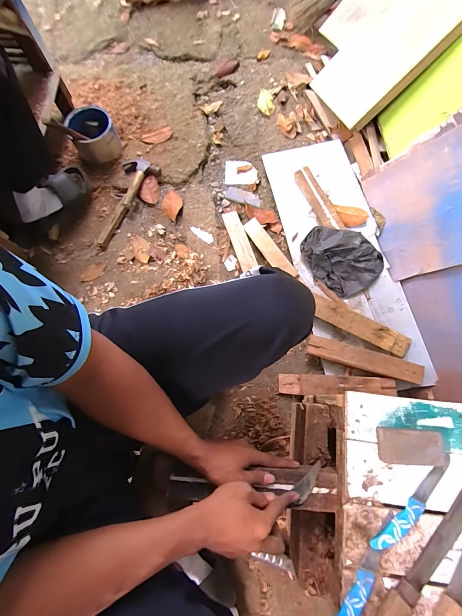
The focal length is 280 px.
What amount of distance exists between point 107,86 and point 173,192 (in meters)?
0.543

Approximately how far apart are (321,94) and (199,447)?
1.301 meters

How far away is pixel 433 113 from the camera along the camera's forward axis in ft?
2.921

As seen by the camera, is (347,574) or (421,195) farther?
(421,195)

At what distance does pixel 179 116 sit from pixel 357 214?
2.591 ft

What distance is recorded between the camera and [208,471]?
1.452ft

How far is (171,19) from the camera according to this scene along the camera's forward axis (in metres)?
1.232

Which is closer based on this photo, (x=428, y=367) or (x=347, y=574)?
(x=347, y=574)

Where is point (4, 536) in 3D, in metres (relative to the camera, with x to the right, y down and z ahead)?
(-0.205, 0.206, 0.259)

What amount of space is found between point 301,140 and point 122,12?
110.6 centimetres

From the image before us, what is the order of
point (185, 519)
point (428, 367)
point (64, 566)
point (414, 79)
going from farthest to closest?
point (414, 79) > point (428, 367) > point (185, 519) > point (64, 566)

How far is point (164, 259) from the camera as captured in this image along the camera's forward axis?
3.089ft

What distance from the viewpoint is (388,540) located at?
0.420 meters

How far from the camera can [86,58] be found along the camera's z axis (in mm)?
1222

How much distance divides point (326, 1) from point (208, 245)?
47.28 inches

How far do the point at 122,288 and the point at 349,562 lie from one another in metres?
0.853

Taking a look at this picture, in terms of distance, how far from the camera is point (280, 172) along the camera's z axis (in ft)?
3.295

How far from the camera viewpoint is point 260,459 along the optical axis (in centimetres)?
48.8

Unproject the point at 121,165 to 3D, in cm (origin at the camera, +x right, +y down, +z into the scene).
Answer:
(-40.0, -51.9, 101.9)

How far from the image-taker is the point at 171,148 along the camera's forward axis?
1061 mm

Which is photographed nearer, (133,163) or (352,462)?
(352,462)

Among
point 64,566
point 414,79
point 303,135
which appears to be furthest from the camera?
point 303,135

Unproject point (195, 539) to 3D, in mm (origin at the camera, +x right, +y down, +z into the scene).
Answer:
(-46, 300, 374)
